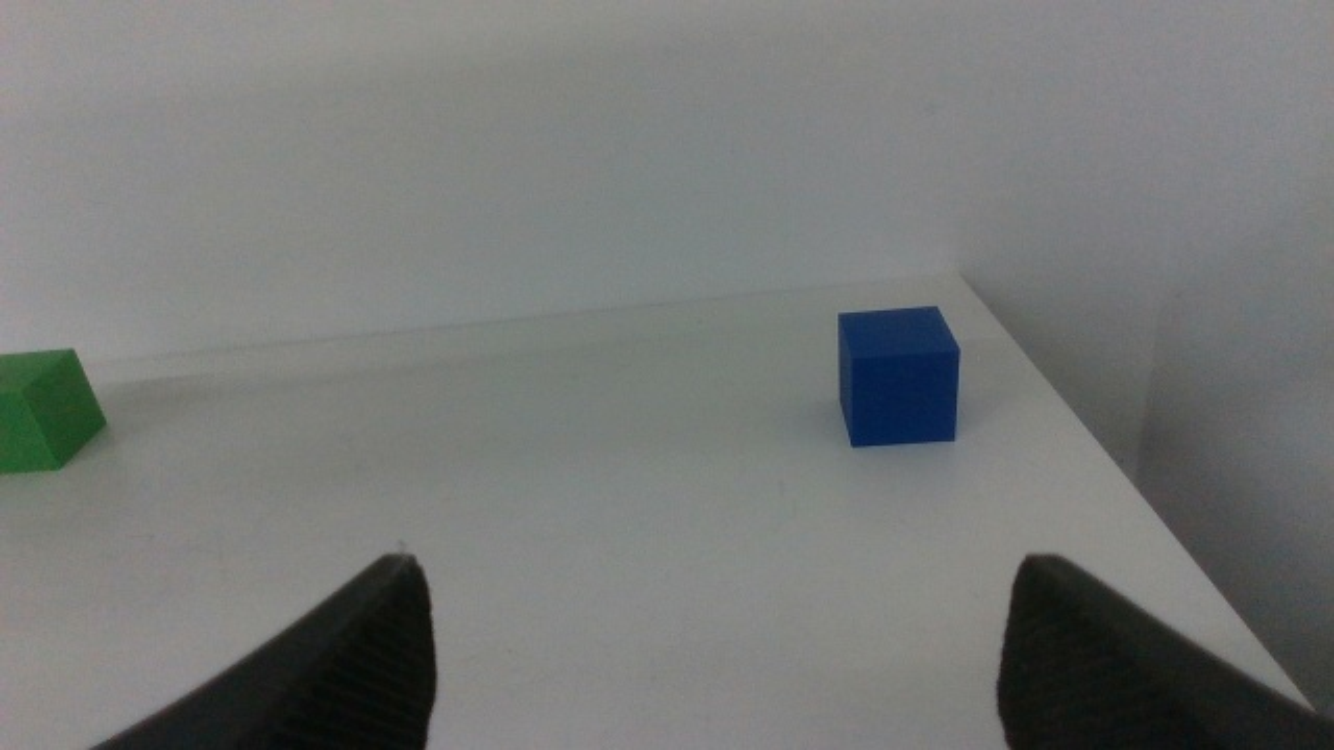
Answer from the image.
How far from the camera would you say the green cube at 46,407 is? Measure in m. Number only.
0.525
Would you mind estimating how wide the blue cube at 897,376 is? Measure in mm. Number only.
55
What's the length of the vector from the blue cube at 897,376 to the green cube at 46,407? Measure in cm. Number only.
45.9
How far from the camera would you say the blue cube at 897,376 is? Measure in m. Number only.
0.443
